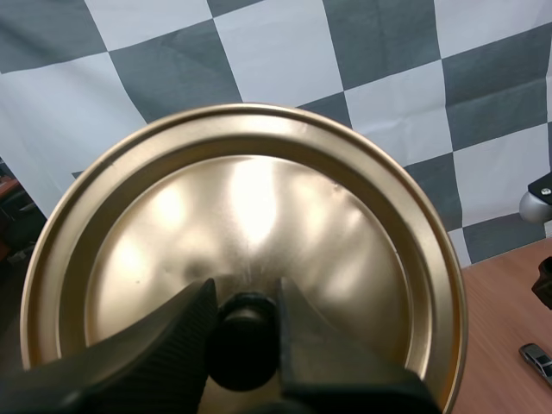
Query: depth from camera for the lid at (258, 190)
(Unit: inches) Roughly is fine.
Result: 6 in.
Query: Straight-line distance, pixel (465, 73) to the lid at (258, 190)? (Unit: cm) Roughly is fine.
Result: 52 cm.
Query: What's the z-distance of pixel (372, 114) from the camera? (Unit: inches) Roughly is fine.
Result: 21 in.
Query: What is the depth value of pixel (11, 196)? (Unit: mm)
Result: 2687 mm.
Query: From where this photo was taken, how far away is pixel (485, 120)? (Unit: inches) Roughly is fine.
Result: 22 in.
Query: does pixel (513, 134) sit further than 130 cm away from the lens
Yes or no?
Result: No.
